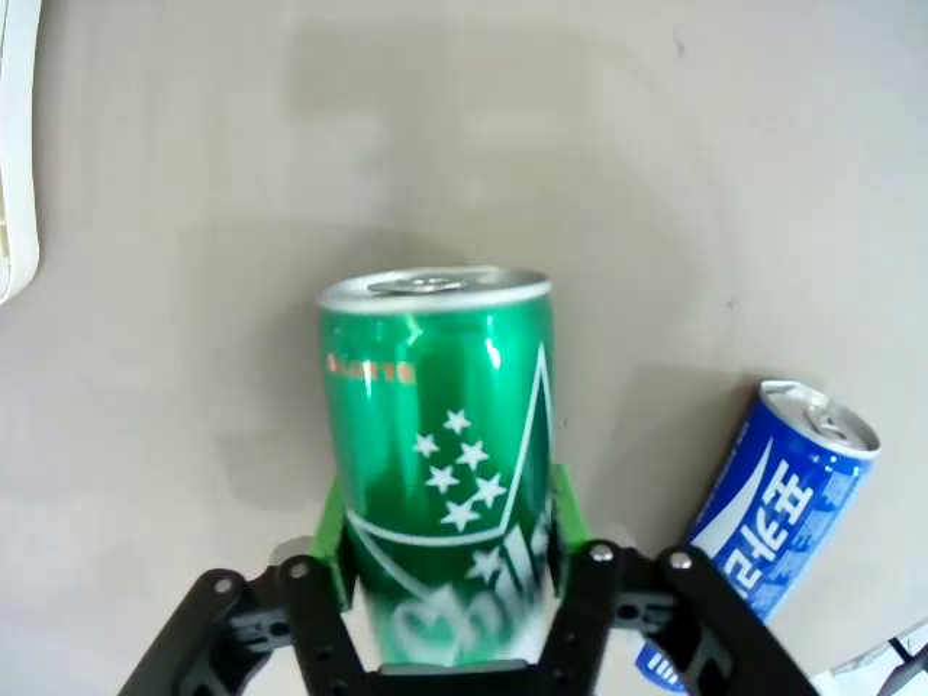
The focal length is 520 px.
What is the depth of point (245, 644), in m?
0.10
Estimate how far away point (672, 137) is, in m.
0.13
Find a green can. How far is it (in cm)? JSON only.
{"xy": [435, 464], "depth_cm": 10.7}
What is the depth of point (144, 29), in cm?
9.9
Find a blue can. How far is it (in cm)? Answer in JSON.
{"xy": [761, 529], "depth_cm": 14.5}
